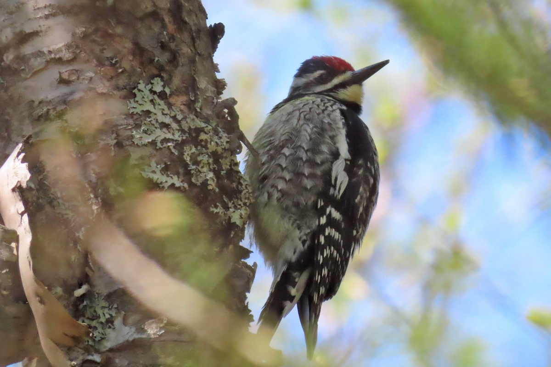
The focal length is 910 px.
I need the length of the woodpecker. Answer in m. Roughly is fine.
0.19 m.
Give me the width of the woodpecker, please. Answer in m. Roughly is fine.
Something like 0.08 m.
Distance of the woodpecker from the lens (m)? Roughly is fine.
About 0.57 m.
